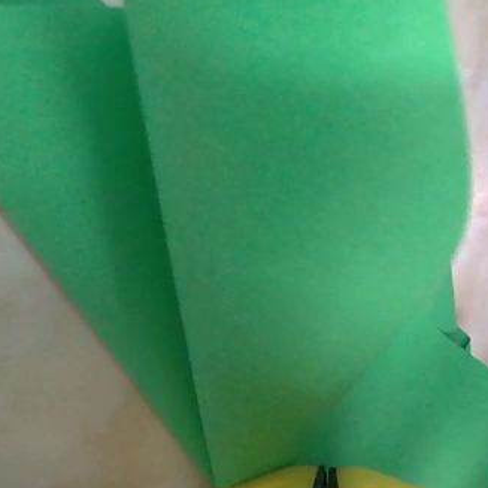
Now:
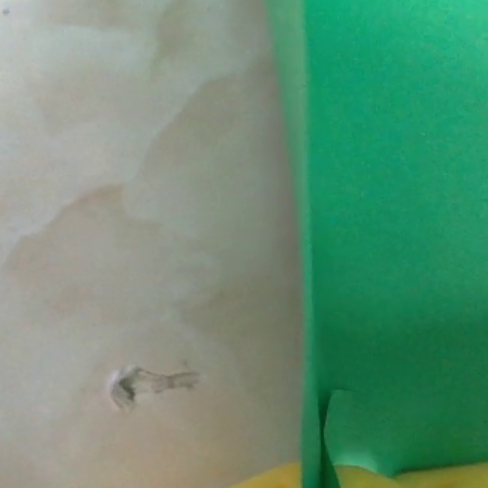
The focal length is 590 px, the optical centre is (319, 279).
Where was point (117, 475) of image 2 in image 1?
out of view
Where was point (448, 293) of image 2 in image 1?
out of view
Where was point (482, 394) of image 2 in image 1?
out of view
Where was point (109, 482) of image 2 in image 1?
out of view
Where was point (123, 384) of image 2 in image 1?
out of view
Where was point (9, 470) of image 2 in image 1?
out of view
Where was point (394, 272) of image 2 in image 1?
out of view
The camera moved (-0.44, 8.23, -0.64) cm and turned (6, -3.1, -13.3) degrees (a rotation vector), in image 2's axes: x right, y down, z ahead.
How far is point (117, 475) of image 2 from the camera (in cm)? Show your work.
Same point in image 1: out of view, so can't triangulate
Depth ≈ 9.3 cm
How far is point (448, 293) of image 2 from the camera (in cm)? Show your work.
Same point in image 1: out of view, so can't triangulate
Depth ≈ 9.1 cm
